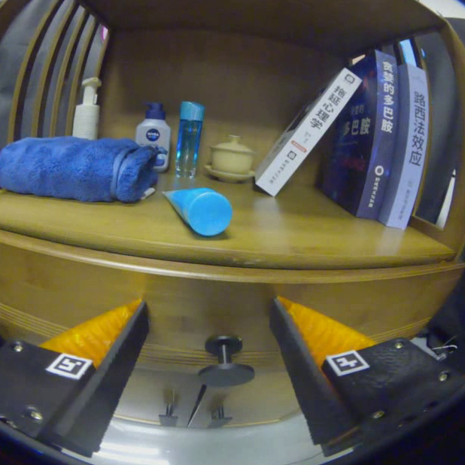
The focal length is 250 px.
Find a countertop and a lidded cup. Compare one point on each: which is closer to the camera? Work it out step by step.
Countertop: at (296, 232), depth ~ 20.0 cm
Lidded cup: at (231, 156), depth ~ 36.9 cm
Compare the depths: 20.0 < 36.9
Answer: countertop
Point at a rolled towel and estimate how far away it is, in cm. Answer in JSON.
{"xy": [68, 168], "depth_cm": 18.8}
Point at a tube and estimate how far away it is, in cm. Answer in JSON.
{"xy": [198, 208], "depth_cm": 15.4}
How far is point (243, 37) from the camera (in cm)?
38.2
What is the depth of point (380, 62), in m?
0.202
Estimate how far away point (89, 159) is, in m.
0.195
